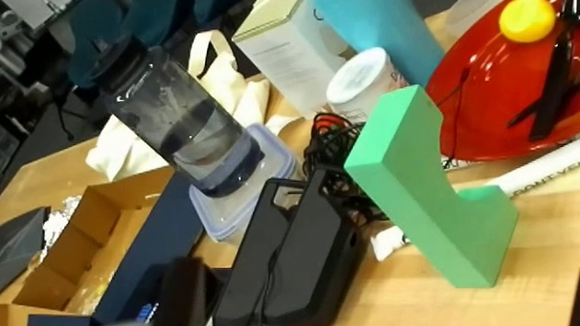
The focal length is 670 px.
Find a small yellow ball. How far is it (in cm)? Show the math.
Pixel: (528, 17)
Edges: (498, 18), (555, 18)
Size in the image = 555 - 498 = 57 px
Real size ≈ 5.5 cm
Depth = focal length · real size / size in the image = 670 · 5.5 / 57 = 64.6 cm
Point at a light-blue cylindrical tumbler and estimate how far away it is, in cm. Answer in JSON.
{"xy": [379, 11], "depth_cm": 71.7}
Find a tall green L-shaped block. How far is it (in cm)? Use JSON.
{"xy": [426, 199], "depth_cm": 48.4}
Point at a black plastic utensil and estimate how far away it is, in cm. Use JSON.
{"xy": [554, 75], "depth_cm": 58.9}
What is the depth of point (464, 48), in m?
0.727
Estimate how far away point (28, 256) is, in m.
1.327
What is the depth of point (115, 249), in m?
1.155
